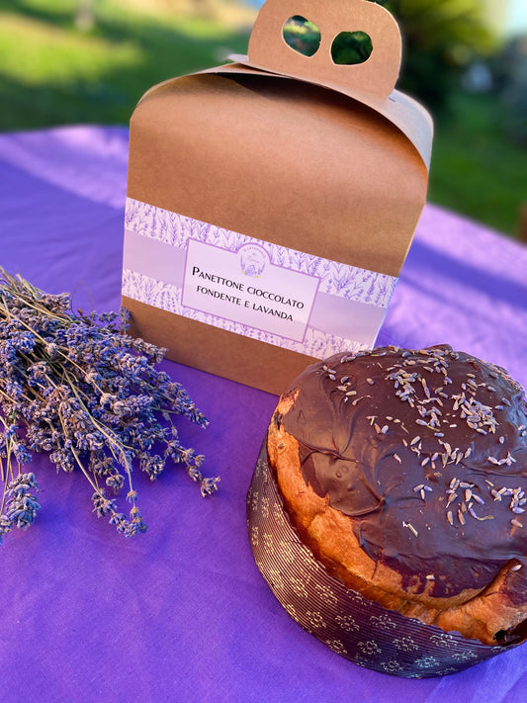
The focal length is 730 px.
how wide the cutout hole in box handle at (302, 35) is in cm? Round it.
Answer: That'd be about 3 cm.
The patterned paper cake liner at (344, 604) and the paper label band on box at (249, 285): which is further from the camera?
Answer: The paper label band on box is the farther one.
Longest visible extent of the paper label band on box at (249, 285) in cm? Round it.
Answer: Roughly 22 cm.
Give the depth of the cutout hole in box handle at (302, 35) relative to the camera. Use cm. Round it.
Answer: Estimated at 57 cm.
